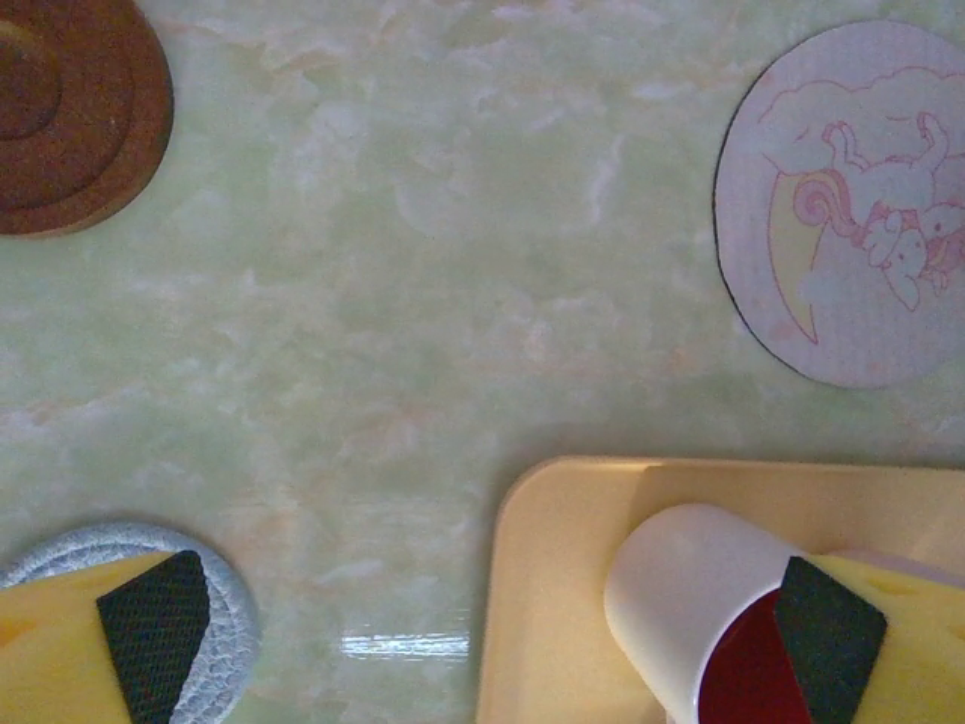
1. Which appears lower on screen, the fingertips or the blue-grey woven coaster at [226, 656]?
the blue-grey woven coaster at [226, 656]
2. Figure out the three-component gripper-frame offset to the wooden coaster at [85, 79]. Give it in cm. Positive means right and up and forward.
-14.8, 5.8, 16.4
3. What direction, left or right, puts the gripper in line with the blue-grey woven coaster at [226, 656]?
left
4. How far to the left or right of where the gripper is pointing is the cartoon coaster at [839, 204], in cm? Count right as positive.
17.0
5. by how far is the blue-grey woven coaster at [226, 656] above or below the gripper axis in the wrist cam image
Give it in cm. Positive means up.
-15.8
